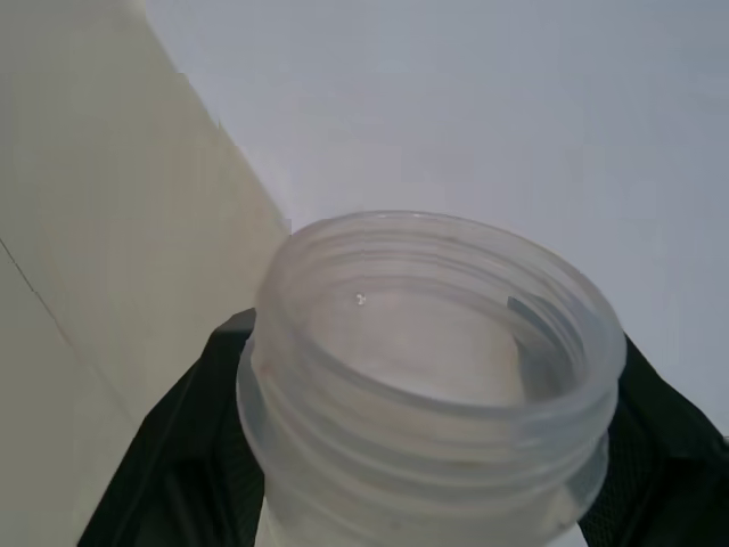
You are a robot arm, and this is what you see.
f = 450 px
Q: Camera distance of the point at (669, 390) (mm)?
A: 66 mm
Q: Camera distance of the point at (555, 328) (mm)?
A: 73 mm
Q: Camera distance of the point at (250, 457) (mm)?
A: 64 mm
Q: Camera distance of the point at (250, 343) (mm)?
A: 71 mm
